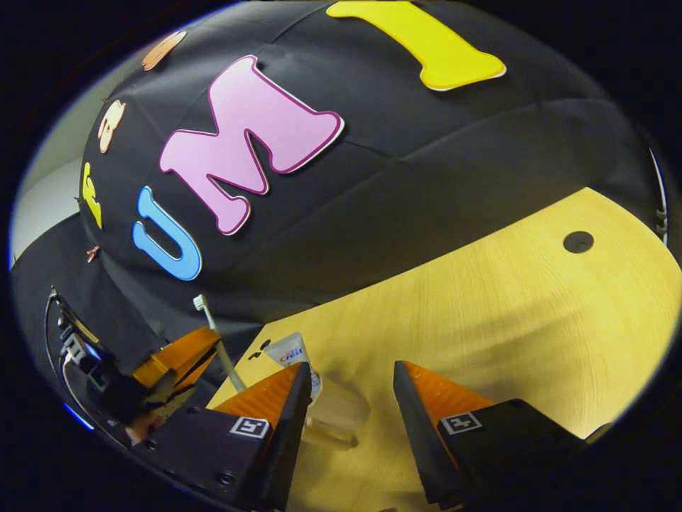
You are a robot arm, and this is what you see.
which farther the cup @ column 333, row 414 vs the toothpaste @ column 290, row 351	The toothpaste
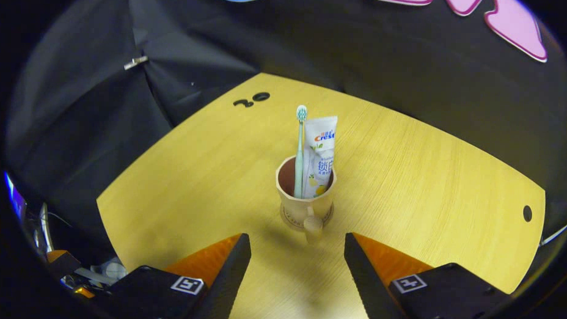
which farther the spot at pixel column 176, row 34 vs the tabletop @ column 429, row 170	The spot at pixel column 176, row 34
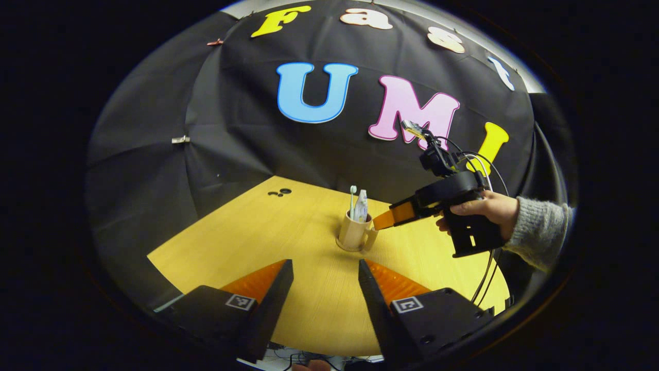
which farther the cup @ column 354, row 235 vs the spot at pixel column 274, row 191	The spot at pixel column 274, row 191
